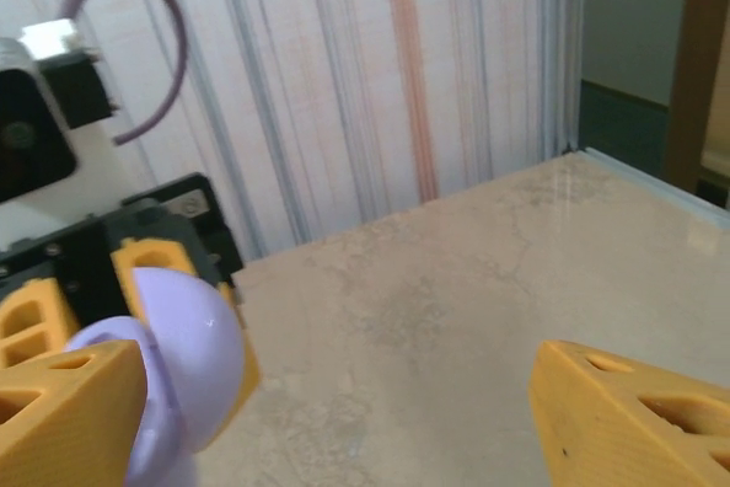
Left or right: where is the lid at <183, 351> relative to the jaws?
Left, as far as I can tell.
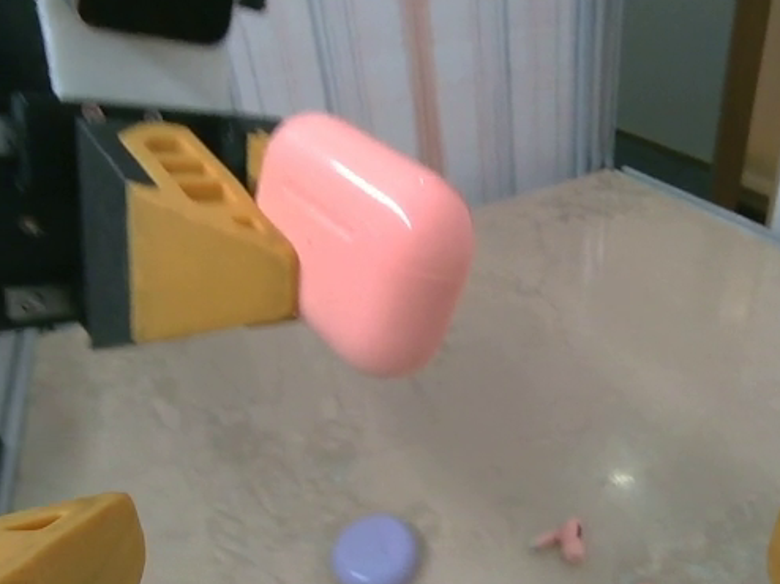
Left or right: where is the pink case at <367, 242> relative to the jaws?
Left, as far as I can tell.
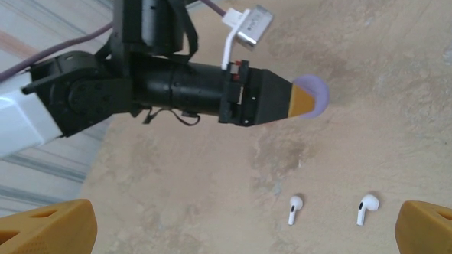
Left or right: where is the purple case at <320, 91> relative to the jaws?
Right, as far as I can tell.
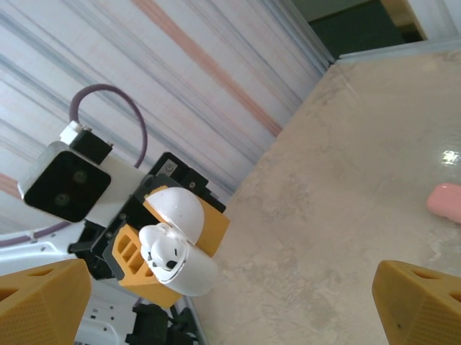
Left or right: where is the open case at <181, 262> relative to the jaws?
Left, as far as I can tell.
